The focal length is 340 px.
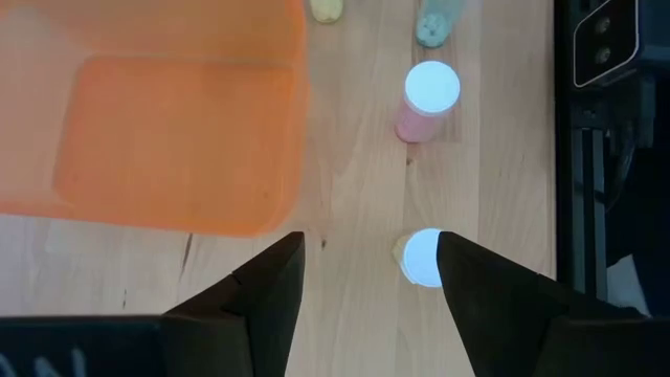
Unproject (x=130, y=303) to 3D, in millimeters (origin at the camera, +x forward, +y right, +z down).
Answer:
(218, -135, 72)

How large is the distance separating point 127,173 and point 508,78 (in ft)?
0.876

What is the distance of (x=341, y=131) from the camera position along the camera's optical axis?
0.227 metres

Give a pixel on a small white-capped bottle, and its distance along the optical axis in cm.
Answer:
(421, 257), 15.3 cm

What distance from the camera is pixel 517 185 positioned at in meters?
0.218

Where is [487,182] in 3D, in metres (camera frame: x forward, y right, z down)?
(0.219, 0.097, -0.006)

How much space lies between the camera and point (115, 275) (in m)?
0.221

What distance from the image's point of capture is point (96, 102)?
0.778 ft

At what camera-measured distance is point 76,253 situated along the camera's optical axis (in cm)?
22.4

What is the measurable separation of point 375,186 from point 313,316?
9.1cm

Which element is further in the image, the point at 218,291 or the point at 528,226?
the point at 528,226

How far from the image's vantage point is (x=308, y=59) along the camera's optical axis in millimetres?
234

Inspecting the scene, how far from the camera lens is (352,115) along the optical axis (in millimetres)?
228

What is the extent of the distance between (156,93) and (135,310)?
147mm

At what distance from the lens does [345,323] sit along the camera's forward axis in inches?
8.30

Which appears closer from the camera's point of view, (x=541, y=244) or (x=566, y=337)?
(x=566, y=337)

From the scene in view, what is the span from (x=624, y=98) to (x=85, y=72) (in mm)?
345
